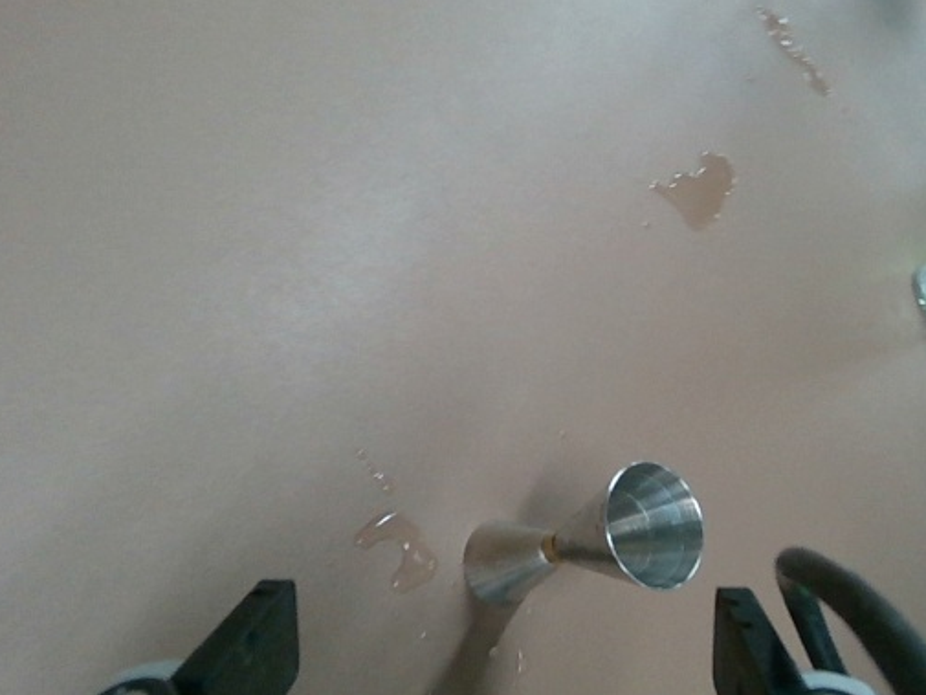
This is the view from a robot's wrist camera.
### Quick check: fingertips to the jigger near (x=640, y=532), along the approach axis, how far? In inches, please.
4.9

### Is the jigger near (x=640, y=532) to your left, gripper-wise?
no

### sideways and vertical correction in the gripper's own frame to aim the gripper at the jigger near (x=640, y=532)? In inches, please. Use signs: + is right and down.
1.8, 0.9

